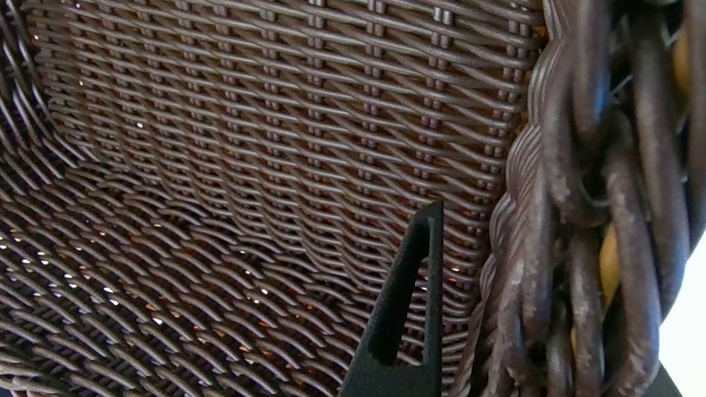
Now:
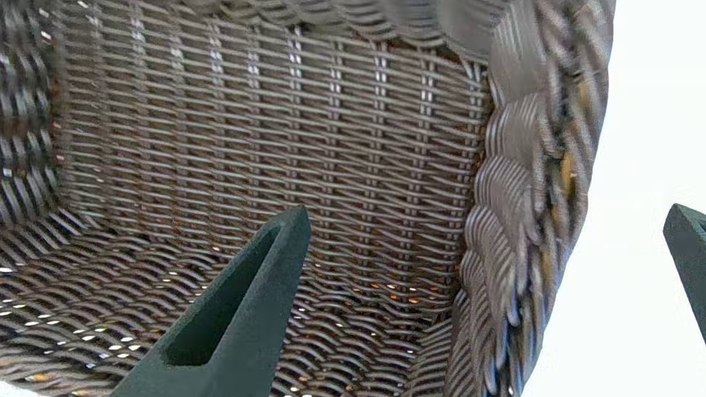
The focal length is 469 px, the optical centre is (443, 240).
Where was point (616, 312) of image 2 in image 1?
out of view
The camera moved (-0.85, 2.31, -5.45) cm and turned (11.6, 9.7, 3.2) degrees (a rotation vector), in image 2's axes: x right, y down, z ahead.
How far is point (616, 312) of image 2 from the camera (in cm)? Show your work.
Same point in image 1: out of view, so can't triangulate
Depth ≈ 29.9 cm
